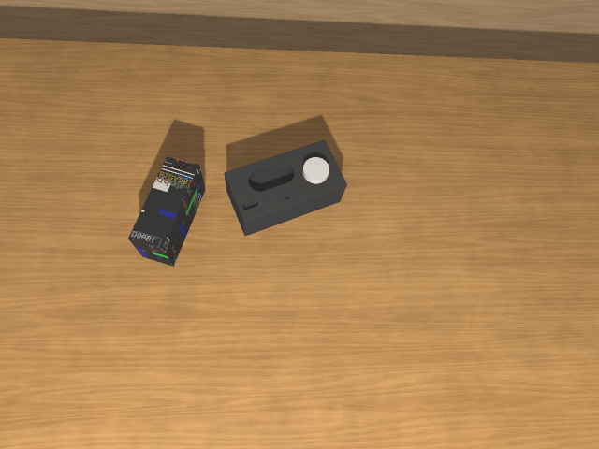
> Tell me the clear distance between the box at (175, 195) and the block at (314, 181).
about 0.033 m
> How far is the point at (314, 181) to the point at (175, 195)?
about 0.197 m
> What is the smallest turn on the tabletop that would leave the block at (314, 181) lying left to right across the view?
about 23°
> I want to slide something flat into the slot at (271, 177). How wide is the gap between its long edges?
about 0.034 m
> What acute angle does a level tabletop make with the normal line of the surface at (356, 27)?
about 0°
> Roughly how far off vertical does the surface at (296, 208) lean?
about 0°
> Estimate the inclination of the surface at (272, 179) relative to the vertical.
about 90°
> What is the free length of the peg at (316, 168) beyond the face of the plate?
about 0.011 m
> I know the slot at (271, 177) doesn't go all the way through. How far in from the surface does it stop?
about 0.016 m
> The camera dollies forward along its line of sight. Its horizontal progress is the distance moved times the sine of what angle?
about 22°
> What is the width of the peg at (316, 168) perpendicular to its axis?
about 0.039 m
